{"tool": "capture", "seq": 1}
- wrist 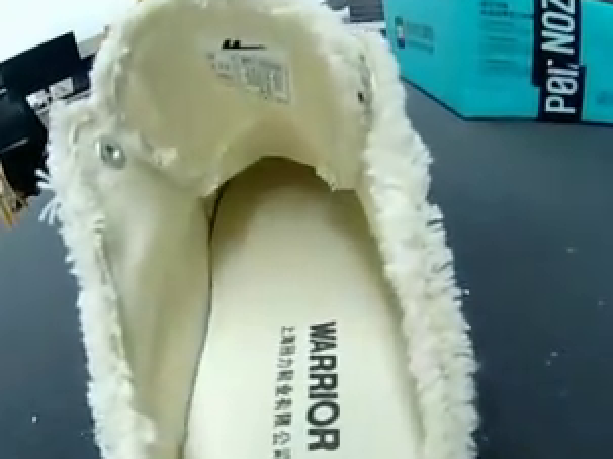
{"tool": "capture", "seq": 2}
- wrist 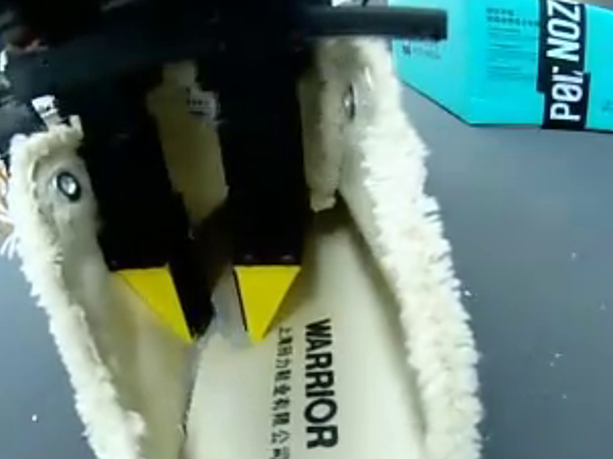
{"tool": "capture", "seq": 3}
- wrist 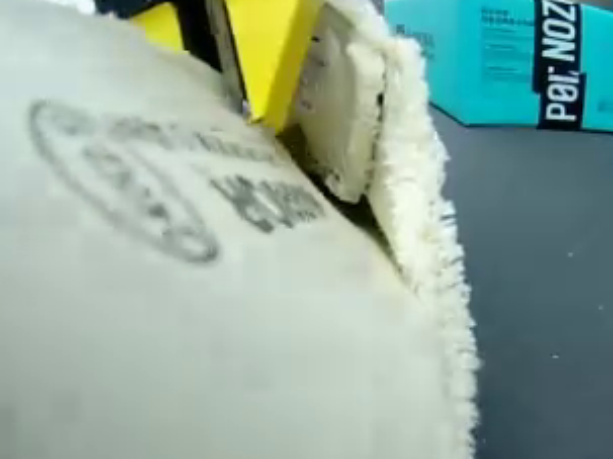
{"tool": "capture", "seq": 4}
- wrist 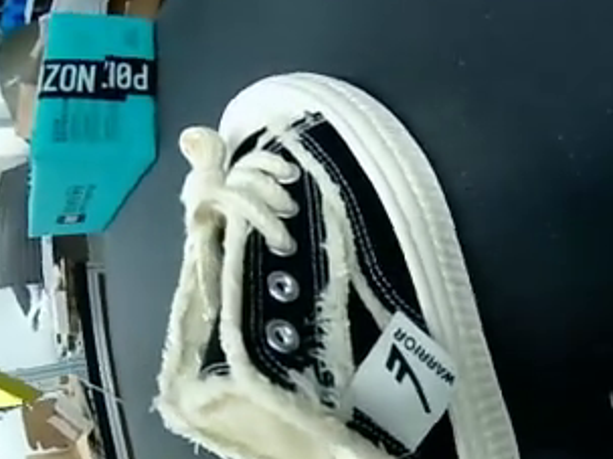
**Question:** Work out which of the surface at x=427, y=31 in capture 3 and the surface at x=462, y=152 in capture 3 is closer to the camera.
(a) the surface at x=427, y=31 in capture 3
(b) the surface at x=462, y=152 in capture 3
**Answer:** b

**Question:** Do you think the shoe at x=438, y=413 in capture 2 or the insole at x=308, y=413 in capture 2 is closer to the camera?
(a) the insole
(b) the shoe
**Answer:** b

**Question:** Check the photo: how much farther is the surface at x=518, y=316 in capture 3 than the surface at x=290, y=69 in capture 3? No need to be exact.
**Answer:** 0.07 metres

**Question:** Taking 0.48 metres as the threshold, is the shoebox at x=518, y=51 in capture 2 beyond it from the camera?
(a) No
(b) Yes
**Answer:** a

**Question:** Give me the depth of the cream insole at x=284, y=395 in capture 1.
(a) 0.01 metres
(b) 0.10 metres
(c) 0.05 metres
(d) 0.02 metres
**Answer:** b

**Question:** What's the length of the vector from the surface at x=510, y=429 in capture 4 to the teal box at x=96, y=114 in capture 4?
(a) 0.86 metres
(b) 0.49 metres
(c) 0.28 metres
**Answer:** b

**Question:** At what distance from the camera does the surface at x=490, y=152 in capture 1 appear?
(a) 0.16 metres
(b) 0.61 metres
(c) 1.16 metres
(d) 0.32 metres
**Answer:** d

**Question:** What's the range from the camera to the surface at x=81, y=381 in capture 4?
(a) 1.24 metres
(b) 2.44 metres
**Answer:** a

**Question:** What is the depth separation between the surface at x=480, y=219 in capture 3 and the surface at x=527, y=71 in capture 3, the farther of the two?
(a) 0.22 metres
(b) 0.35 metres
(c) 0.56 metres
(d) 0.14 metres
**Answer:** d

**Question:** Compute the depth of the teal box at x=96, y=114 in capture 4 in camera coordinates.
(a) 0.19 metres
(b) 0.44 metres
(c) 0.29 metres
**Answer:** b

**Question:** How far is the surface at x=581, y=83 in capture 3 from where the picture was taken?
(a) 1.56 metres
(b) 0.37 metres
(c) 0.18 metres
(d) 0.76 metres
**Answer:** b

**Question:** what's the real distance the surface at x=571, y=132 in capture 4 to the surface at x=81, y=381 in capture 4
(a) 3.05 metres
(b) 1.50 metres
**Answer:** b

